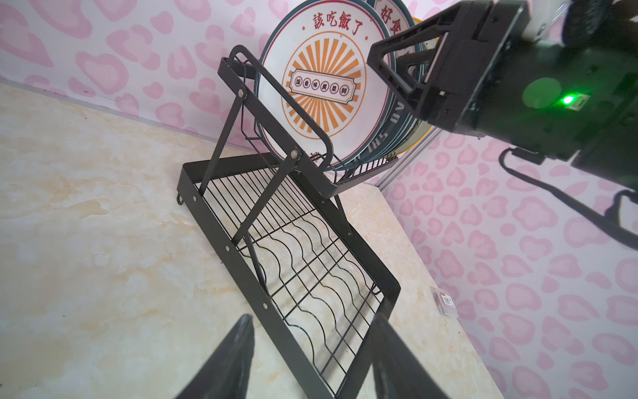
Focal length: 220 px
**Question:** Estimate how far from the lens the spot at pixel (215, 119) is. (Unit: inches)
**Answer:** 21.8 inches, roughly.

**Question:** Which lies at a shorter distance from the camera: the spot at pixel (124, 202) or the spot at pixel (417, 91)?
**Answer:** I'd say the spot at pixel (417, 91).

**Question:** The spot at pixel (519, 314) vs the spot at pixel (58, 224): is the first one nearer the camera? True or false?
**Answer:** false

**Question:** What depth would a depth sensor at the camera report for the spot at pixel (466, 326)? (Unit: inches)
**Answer:** Estimated at 27.1 inches.

